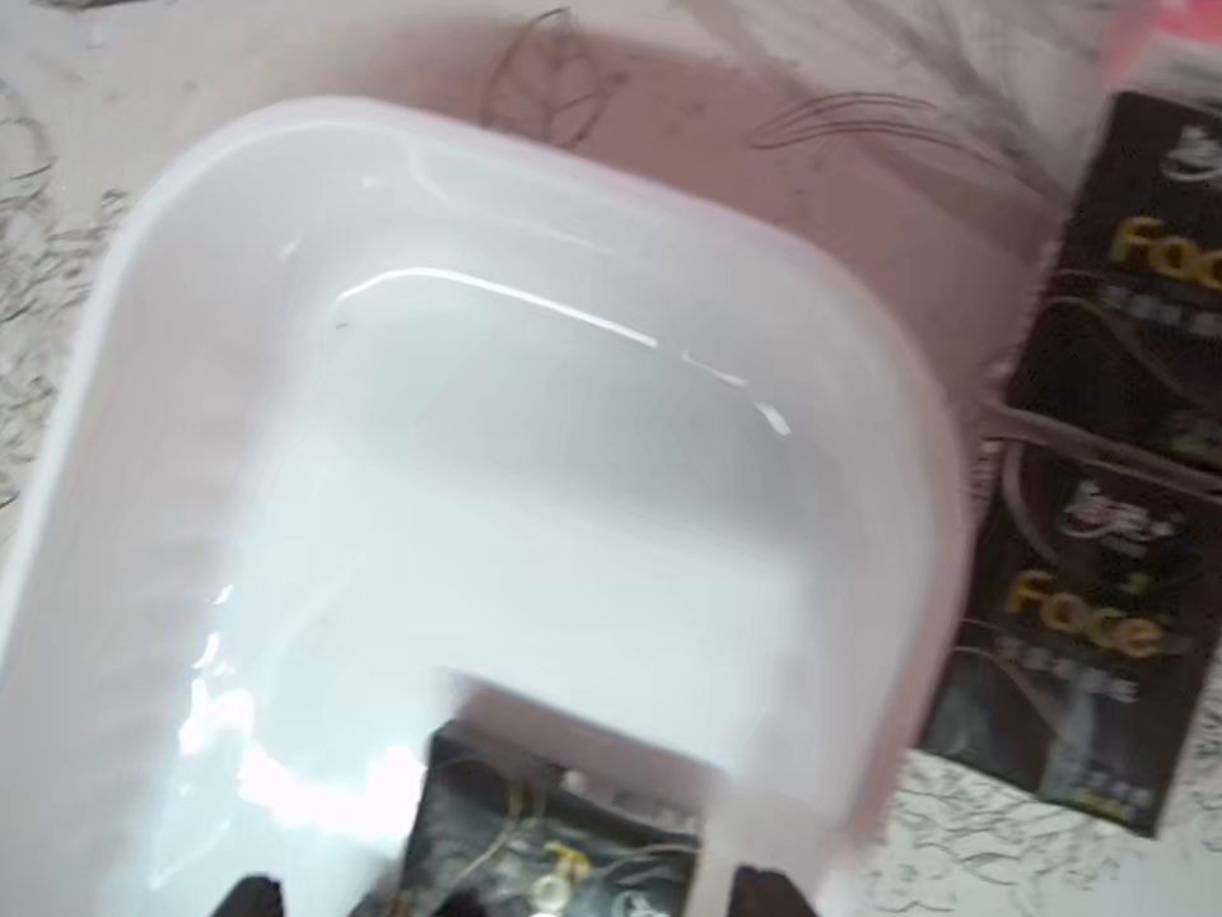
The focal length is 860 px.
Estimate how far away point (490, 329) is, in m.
0.217
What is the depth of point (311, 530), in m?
0.226
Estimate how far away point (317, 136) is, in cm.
16.4
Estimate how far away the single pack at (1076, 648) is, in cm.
15.9
